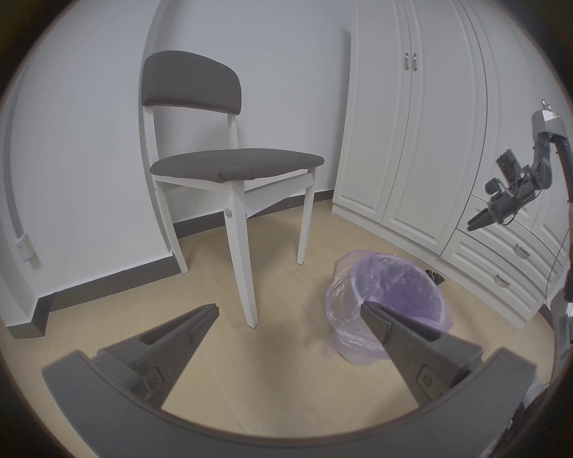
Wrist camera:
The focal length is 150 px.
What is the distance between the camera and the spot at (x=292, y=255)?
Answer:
0.709 metres.
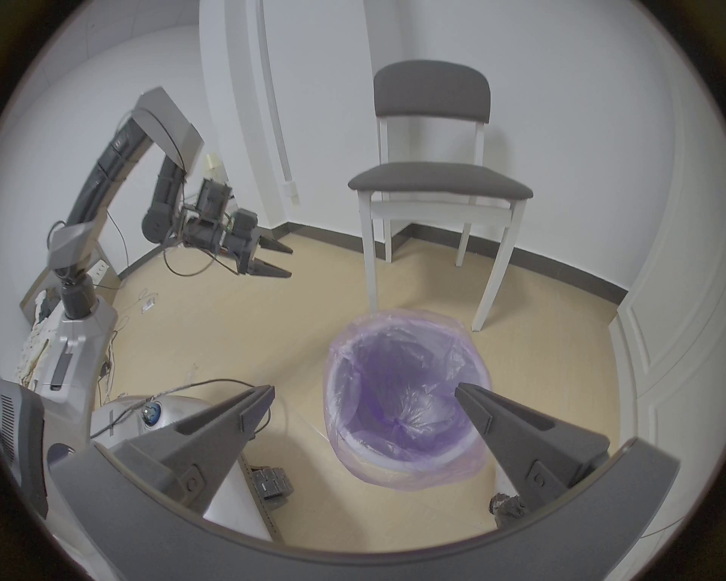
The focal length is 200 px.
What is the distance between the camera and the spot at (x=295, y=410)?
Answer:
0.443 metres.
